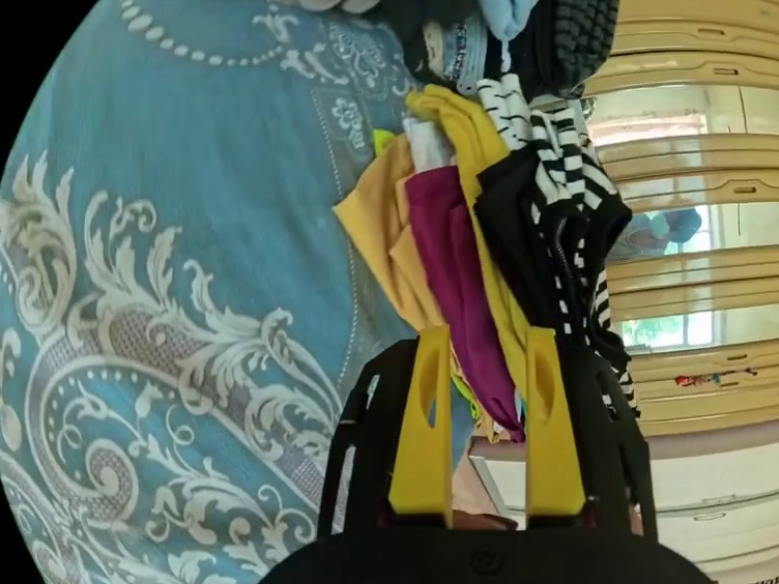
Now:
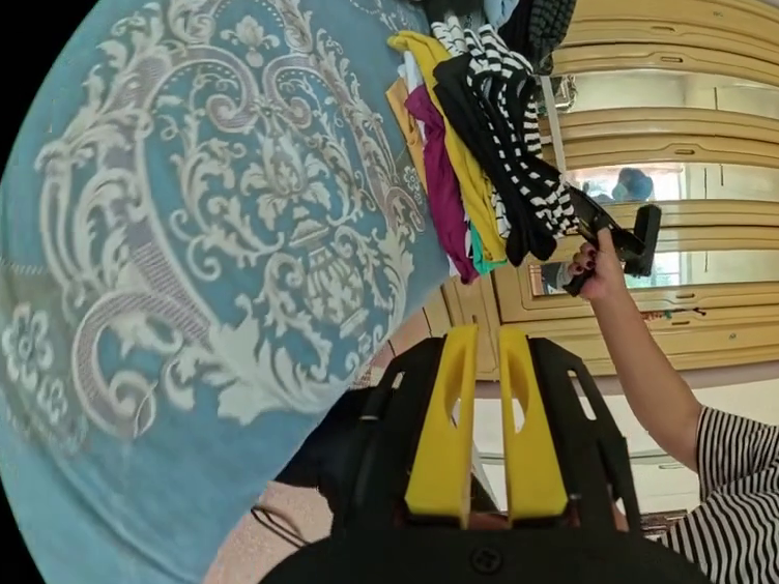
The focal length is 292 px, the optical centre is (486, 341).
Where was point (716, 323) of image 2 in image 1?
[766, 381]
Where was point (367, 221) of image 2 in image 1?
hidden
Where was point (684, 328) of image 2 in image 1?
[733, 389]
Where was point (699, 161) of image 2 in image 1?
[762, 199]
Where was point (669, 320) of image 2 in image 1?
[718, 383]
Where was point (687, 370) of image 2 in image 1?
[733, 427]
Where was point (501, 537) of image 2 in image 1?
on the gripper
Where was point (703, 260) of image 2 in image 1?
[760, 315]
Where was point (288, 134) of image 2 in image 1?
[124, 549]
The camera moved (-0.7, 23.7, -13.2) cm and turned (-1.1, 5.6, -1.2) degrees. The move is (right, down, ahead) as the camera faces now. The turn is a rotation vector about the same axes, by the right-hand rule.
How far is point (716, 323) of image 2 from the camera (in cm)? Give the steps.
In image 1: (766, 381)
Lens distortion: too large to triangulate
Estimated depth ~ 104.8 cm
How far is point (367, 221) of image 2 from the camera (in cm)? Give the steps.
In image 1: hidden, so can't triangulate
Estimated depth ~ 24.4 cm
